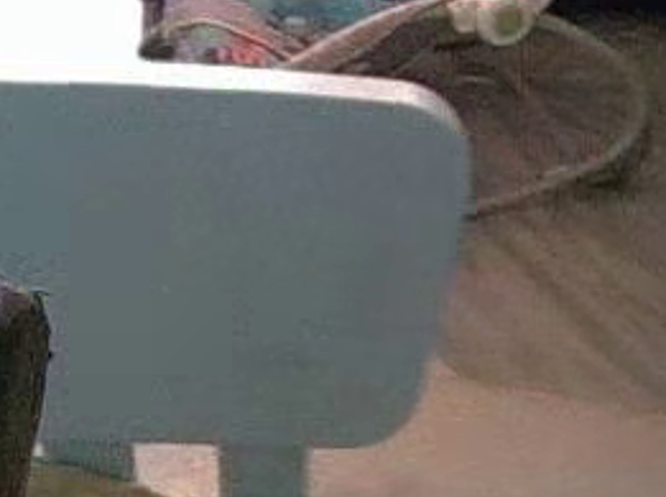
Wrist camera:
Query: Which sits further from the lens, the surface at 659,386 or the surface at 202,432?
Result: the surface at 659,386
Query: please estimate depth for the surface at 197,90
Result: 43.8 centimetres
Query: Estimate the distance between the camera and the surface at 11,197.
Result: 45.9 centimetres
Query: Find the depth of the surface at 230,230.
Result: 46.5 centimetres
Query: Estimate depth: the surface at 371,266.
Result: 47.2 centimetres
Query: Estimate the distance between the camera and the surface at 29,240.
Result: 46.9 centimetres
